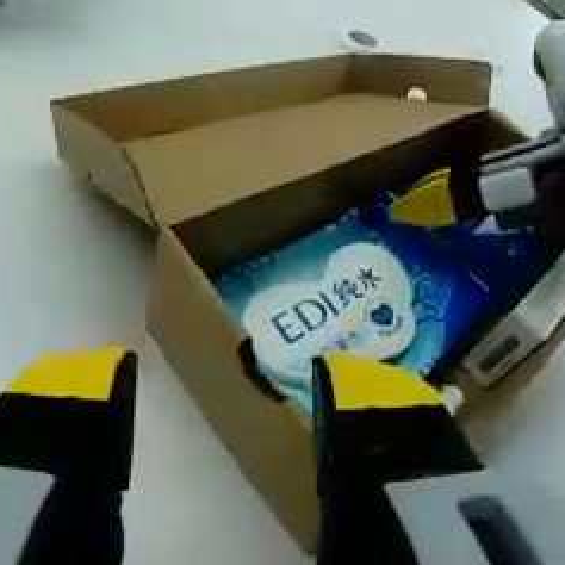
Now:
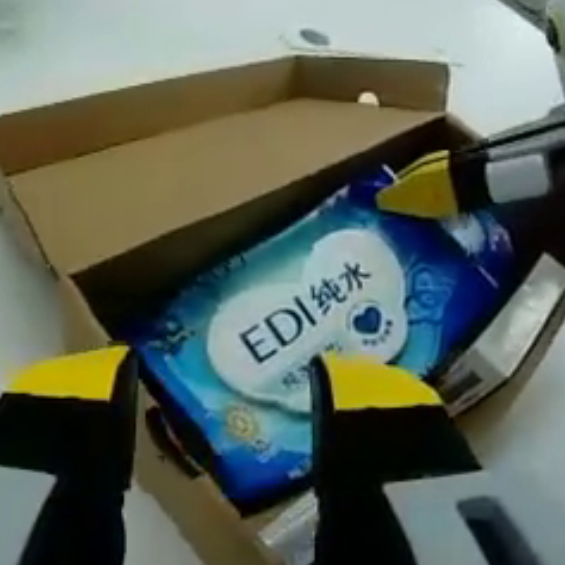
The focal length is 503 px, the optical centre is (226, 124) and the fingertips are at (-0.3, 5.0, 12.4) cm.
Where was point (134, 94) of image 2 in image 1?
[205, 80]
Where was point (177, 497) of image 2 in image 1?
[248, 429]
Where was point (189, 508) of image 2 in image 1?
[260, 438]
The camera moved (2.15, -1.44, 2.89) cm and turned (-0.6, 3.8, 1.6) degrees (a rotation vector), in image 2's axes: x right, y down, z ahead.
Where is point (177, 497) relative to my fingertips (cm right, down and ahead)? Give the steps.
Match in image 1: (248, 429)
Lens distortion: too large to triangulate
Depth by eye: about 15.3 cm
Right of the camera: about -1.9 cm
Down from the camera: about 14.2 cm
From the fingertips = (right, down, depth) - fingertips = (-1.9, 14.2, 15.3) - (-0.3, 5.0, 12.4) = (-1.6, 9.2, 2.9) cm
Would the fingertips close on that exact spot? no
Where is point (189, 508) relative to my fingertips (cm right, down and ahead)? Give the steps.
Match in image 1: (260, 438)
Lens distortion: too large to triangulate
Depth by eye: about 14.7 cm
Right of the camera: about -1.4 cm
Down from the camera: about 14.3 cm
From the fingertips = (right, down, depth) - fingertips = (-1.4, 14.3, 14.7) - (-0.3, 5.0, 12.4) = (-1.1, 9.3, 2.3) cm
Would the fingertips close on that exact spot? no
